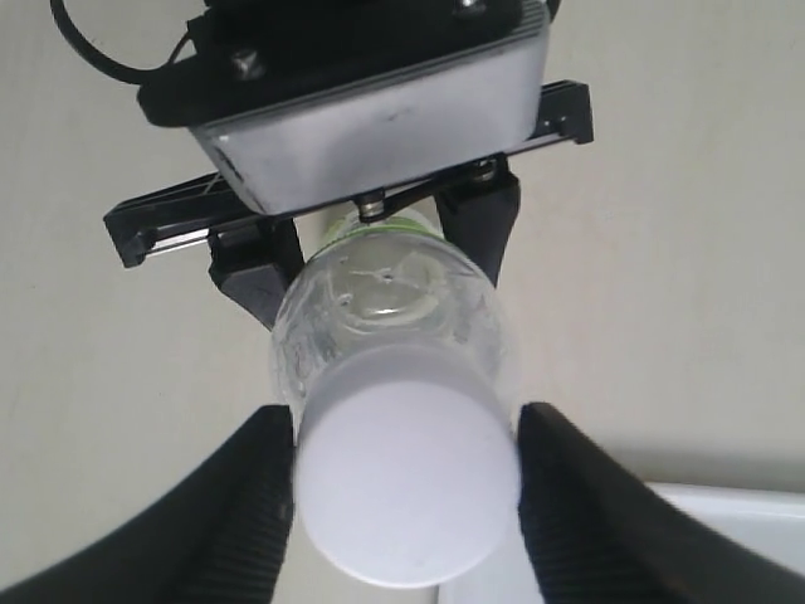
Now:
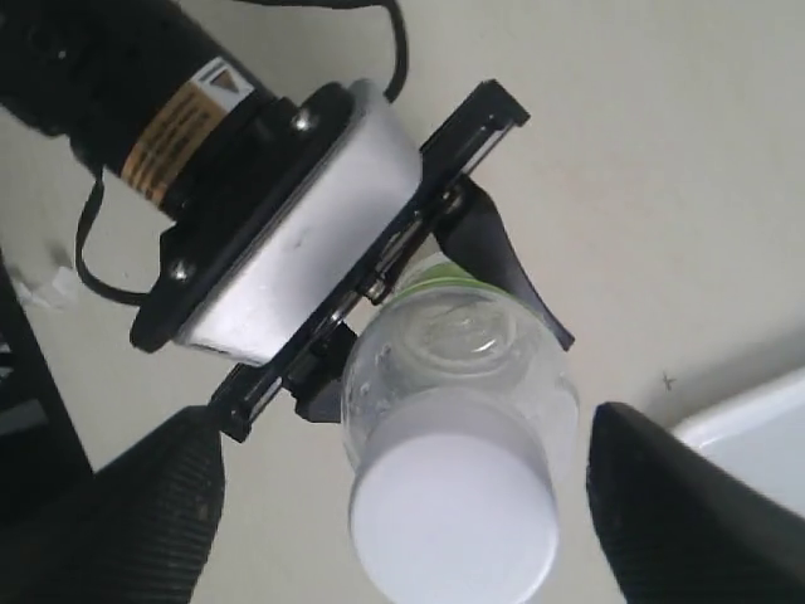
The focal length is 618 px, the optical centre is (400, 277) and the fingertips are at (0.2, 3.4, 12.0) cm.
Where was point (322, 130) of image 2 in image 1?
[483, 20]
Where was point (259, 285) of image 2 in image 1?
[325, 133]
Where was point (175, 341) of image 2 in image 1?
[194, 132]
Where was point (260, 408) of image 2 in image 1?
[166, 246]
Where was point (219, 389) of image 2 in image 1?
[137, 201]
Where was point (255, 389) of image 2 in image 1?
[175, 226]
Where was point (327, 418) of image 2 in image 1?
[235, 297]
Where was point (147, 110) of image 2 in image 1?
out of view
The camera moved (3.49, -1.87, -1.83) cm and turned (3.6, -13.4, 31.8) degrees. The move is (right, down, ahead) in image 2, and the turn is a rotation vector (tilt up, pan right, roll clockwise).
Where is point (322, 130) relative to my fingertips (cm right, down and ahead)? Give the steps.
In image 1: (483, 20)
Lens distortion: small
Corrected for the turn = (483, 20) rotated by (-3.6, 13.4, -31.8) degrees = (483, 11)
Disparity in x = 483 − 322 = 161 px
Pixels from centre = 483 − 400 = 83 px
Depth = (focal length × move right − pixels from centre × move ahead) ÷ disparity = (618 × 3.49 − 83 × (-1.83)) ÷ 161 = (2156.82 − (-151.89)) ÷ 161 = 2308.71 ÷ 161 = 14.3 cm
Right of the camera = (x − centre x) × depth ÷ focal length = (322 − 400) × 14.3 ÷ 618 = -1.8 cm
Down from the camera = (y − centre y) × depth ÷ focal length = (130 − 277) × 14.3 ÷ 618 = -3.4 cm
Offset = (right, down, depth) − fingertips = (-1.8, -3.4, 14.3) − (0.2, 3.4, 12.0) = (-2.0, -6.8, 2.3) cm
Between the fingers? no
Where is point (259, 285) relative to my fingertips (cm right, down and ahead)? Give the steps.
In image 1: (325, 133)
Lens distortion: small
Corrected for the turn = (325, 133) rotated by (-3.6, 13.4, -31.8) degrees = (410, 194)
Disparity in x = 410 − 259 = 151 px
Pixels from centre = 410 − 400 = 10 px
Depth = (focal length × move right − pixels from centre × move ahead) ÷ disparity = (618 × 3.49 − 10 × (-1.83)) ÷ 151 = (2156.82 − (-18.3)) ÷ 151 = 2175.12 ÷ 151 = 14.4 cm
Right of the camera = (x − centre x) × depth ÷ focal length = (259 − 400) × 14.4 ÷ 618 = -3.3 cm
Down from the camera = (y − centre y) × depth ÷ focal length = (285 − 277) × 14.4 ÷ 618 = 0.2 cm
Offset = (right, down, depth) − fingertips = (-3.3, 0.2, 14.4) − (0.2, 3.4, 12.0) = (-3.5, -3.2, 2.4) cm
Between the fingers? no
